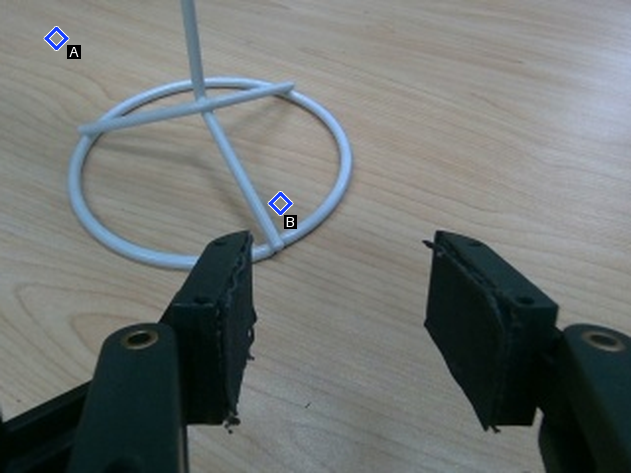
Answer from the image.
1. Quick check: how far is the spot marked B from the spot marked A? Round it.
21 cm
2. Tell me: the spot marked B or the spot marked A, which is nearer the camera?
the spot marked B
